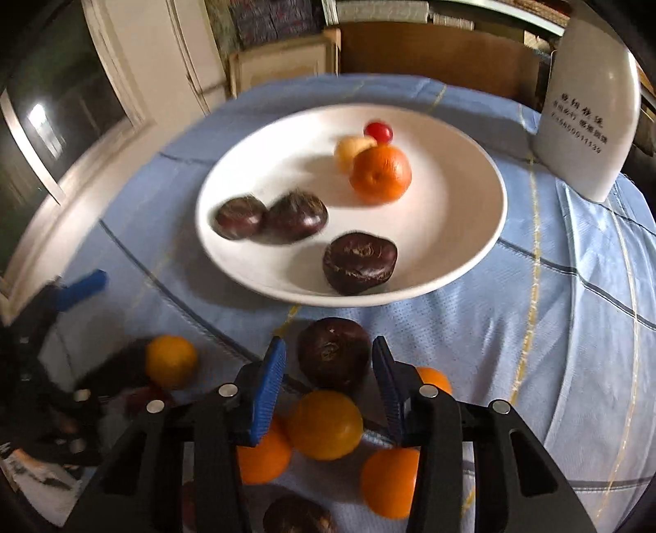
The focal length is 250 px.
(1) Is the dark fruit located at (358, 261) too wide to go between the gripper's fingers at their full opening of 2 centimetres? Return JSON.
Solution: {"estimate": true}
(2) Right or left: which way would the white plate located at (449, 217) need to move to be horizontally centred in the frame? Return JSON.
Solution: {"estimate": "left"}
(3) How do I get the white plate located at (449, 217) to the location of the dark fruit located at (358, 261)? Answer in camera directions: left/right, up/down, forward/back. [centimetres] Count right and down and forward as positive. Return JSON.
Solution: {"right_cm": -7.8, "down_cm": 3.9, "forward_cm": -3.8}
